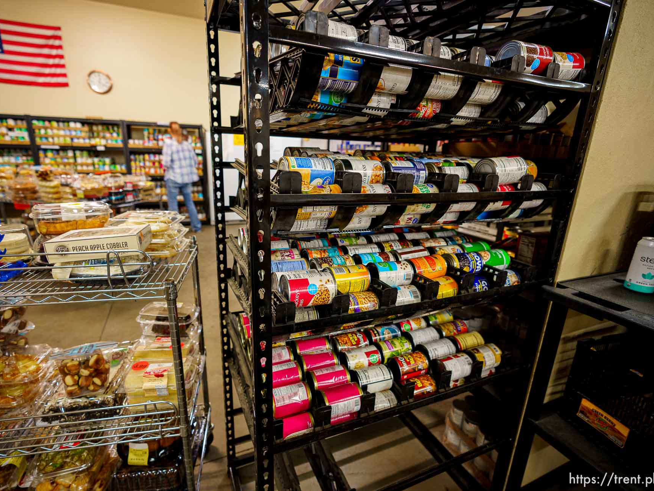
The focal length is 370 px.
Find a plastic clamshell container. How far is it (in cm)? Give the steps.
Pixel: (69, 216)
Opposite edges: (30, 217), (110, 213)
Apparent span = sqrt((110 - 30)^2 + (217 - 213)^2) = 80 px
Real span: about 24.2 cm
Distance = focal length * real span / apparent span = 370 * 24.2 / 80 = 111.9 cm
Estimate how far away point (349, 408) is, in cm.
98.2
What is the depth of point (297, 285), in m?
0.882
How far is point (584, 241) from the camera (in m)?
1.137
